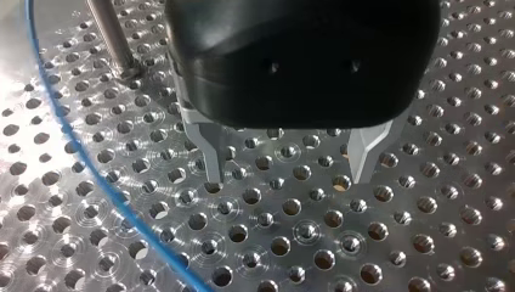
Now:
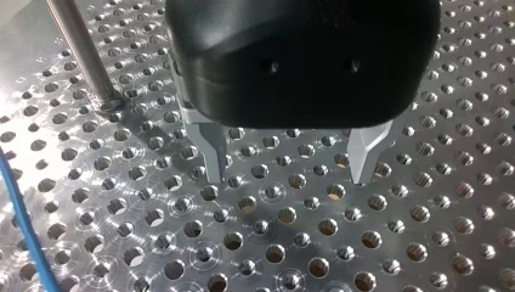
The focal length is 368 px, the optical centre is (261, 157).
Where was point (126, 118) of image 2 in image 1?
[145, 86]
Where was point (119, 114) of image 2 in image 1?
[138, 82]
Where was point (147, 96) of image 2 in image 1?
[164, 65]
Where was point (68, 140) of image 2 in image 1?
[91, 106]
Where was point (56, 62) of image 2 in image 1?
[75, 34]
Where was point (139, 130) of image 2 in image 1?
[158, 97]
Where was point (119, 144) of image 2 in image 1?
[140, 109]
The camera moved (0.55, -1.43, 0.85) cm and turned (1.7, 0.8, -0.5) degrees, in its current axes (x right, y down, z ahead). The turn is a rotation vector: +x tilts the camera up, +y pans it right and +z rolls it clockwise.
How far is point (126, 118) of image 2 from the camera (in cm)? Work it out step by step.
In image 1: (145, 86)
Lens distortion: small
Without the rotation = (145, 86) rotated by (-1.7, -0.8, 0.5) degrees = (141, 96)
Shift in y = 96 - 118 = -22 px
Pixels from centre = 96 - 157 = -61 px
Depth = (focal length · move down - pixels from centre · move ahead) / shift = (368 · (-1.43) - (-61) · 0.85) / (-22) = (-526.24 - (-51.85)) / (-22) = -474.39 / (-22) = 21.6 cm
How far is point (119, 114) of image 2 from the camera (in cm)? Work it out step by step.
In image 1: (138, 82)
Lens distortion: small
Without the rotation = (138, 82) rotated by (-1.7, -0.8, 0.5) degrees = (134, 92)
Shift in y = 92 - 114 = -22 px
Pixels from centre = 92 - 157 = -65 px
Depth = (focal length · move down - pixels from centre · move ahead) / shift = (368 · (-1.43) - (-65) · 0.85) / (-22) = (-526.24 - (-55.25)) / (-22) = -470.99 / (-22) = 21.4 cm
